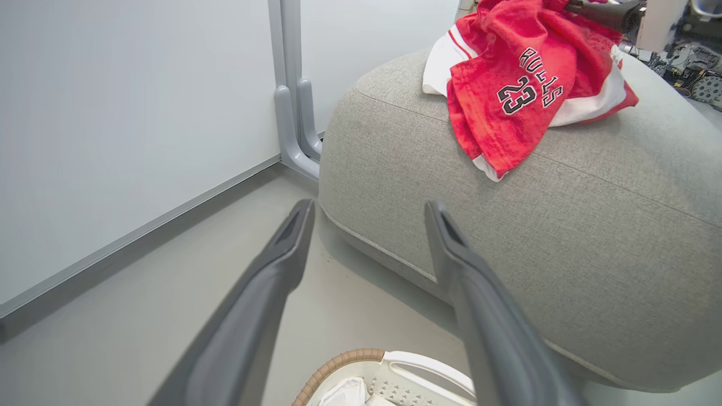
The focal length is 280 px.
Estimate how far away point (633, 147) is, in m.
0.268
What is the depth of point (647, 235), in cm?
24.3
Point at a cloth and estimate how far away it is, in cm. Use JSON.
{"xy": [525, 61], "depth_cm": 29.3}
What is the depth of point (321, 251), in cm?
53.6
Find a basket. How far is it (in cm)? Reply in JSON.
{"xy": [377, 365], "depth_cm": 29.6}
